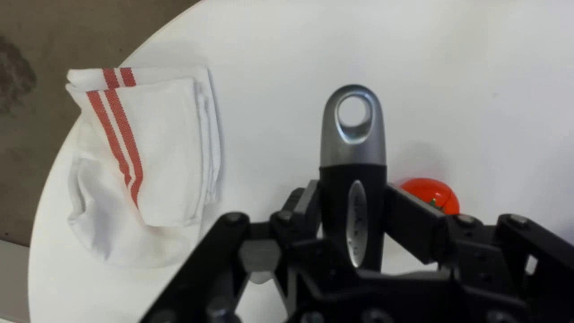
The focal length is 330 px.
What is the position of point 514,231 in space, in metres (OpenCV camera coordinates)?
(0.079, 0.024, 0.114)

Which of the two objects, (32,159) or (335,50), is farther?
(32,159)

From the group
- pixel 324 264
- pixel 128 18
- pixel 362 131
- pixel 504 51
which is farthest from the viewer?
pixel 128 18

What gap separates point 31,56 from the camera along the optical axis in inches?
47.07

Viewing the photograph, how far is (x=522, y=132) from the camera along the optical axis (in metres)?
0.310

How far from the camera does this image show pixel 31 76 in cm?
121.5

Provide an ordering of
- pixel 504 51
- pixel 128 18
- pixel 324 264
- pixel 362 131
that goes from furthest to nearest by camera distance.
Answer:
pixel 128 18 → pixel 504 51 → pixel 362 131 → pixel 324 264

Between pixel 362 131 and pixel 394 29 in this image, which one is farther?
pixel 394 29

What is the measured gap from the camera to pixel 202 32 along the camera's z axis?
1.063ft

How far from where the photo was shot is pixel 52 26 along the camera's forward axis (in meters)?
1.161

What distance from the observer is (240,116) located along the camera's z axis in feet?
1.114

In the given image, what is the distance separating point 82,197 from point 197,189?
11.2 cm

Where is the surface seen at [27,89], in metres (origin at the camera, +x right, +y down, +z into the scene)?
(-0.967, -0.268, 1.230)

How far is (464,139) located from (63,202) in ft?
1.465

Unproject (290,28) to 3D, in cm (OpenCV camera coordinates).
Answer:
(0.4, -12.6, 31.4)

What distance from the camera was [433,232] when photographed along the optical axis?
0.128 metres

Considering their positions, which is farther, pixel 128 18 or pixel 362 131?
pixel 128 18

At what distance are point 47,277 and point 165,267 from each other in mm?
178

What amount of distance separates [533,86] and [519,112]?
0.025 m

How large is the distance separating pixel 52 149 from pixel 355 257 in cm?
148.5

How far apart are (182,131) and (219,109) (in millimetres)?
44

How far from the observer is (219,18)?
319 millimetres

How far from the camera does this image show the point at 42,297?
433mm
